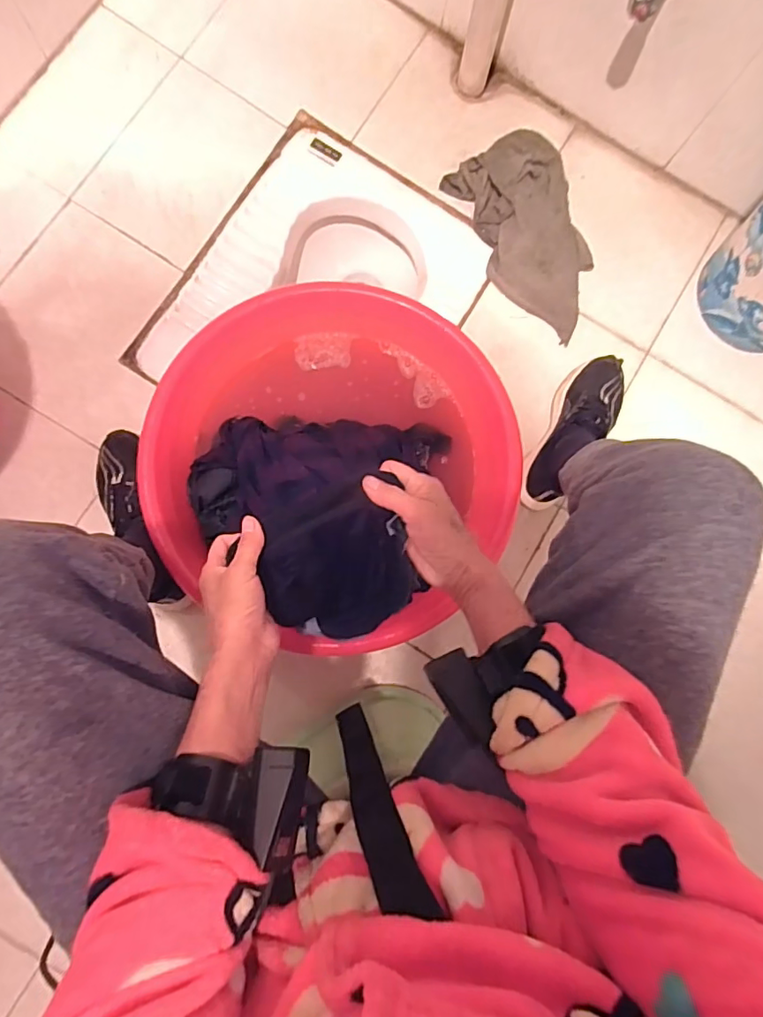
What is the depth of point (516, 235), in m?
0.829
